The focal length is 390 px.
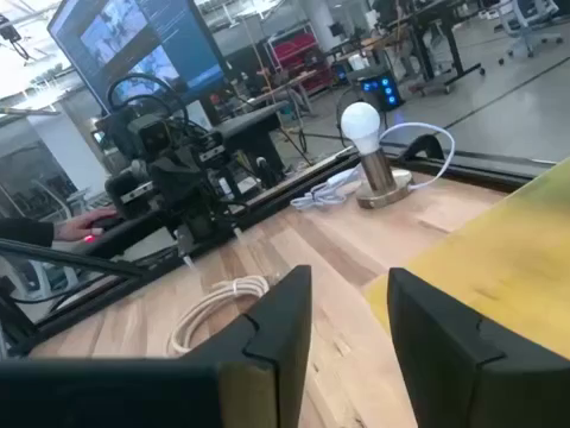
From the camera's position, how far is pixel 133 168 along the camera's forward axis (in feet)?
1.830

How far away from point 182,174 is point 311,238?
21.0cm

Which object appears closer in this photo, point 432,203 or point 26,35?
point 432,203

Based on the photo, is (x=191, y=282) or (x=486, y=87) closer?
(x=191, y=282)

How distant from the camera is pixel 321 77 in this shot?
5027 millimetres

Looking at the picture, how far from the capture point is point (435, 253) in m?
0.307

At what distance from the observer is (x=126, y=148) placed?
600 mm

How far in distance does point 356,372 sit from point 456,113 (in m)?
3.937

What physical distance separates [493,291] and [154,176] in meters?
0.439

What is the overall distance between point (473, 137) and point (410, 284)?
3.432 m

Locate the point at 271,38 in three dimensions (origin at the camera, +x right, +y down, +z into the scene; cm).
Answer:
(-16.5, -220.1, 482.1)

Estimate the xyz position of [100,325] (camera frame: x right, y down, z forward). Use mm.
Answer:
(-305, 184, 655)

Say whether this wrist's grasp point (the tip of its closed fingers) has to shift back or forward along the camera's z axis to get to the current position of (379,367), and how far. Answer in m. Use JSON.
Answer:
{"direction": "forward", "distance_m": 0.199}

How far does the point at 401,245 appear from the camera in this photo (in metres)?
0.453

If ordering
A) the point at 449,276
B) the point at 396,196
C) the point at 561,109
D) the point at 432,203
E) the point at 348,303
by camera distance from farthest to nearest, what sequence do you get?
the point at 561,109, the point at 396,196, the point at 432,203, the point at 348,303, the point at 449,276

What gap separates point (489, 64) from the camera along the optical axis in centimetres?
467.3

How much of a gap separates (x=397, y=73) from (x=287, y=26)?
1.530m

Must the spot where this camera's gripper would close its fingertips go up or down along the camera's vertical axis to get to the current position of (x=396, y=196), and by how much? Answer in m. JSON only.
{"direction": "up", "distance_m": 0.045}

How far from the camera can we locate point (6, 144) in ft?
15.175

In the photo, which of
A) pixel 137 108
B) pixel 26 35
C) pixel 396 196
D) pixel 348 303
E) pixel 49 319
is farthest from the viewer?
pixel 26 35

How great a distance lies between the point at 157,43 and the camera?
103.9 centimetres

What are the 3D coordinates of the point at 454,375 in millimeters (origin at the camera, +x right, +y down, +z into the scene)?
(29, 28, 64)

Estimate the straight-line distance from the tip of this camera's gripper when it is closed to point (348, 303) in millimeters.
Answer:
308

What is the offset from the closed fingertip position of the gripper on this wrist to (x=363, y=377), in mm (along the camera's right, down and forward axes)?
(46, 114, 199)

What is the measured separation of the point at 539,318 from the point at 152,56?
3.623ft

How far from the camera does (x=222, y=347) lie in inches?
2.44

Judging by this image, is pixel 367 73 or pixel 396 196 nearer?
pixel 396 196
